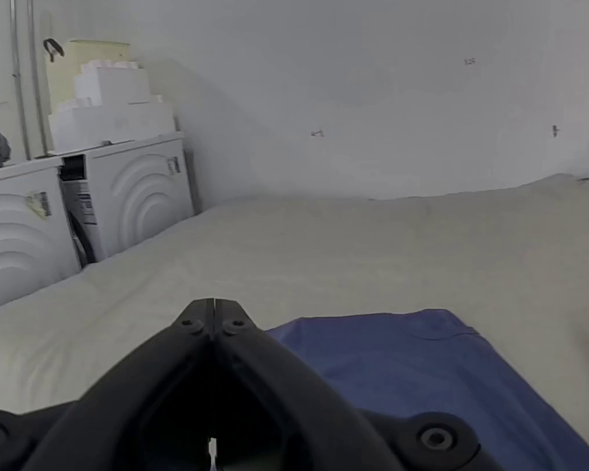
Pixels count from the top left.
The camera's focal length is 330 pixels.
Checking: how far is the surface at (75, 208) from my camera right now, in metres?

0.938 m, roughly.

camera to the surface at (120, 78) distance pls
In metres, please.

It's roughly 1.037 m from the lens.

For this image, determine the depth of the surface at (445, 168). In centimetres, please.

Depth: 118.7 cm.

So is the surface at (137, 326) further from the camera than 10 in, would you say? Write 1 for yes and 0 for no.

1

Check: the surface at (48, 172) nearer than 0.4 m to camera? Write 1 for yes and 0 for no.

0

